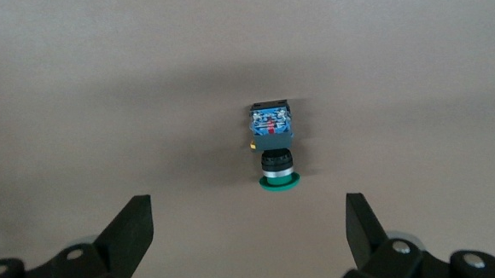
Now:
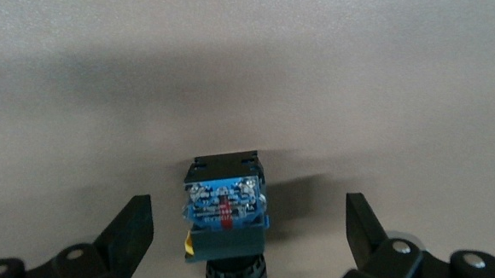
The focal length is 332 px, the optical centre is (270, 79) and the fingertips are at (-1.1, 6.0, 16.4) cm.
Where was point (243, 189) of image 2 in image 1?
[278, 114]
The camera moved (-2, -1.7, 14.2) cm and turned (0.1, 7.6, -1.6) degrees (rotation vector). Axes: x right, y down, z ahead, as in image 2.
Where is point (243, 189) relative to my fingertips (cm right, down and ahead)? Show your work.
Same point in image 1: (278, 114)
Lens distortion: small
Corrected for the turn = (278, 114) rotated by (-0.1, -7.6, 1.6) degrees = (233, 114)
Shift in y = 114 - 189 = -75 px
Pixels from centre = 114 - 79 = 35 px
Depth = (focal length * move down - pixels from centre * move ahead) / shift = (332 * (-1.7) - 35 * 14.2) / (-75) = (-564.4 - 497) / (-75) = -1061.4 / (-75) = 14.2 cm
Right of the camera = (x - centre x) * depth / focal length = (243 - 270) * 14.2 / 332 = -1.2 cm
Down from the camera = (y - centre y) * depth / focal length = (189 - 79) * 14.2 / 332 = 4.7 cm
Offset = (right, down, depth) - fingertips = (-1.2, 4.7, 14.2) - (-1.1, 6.0, 16.4) = (-0.1, -1.3, -2.2) cm
Between the fingers? maybe
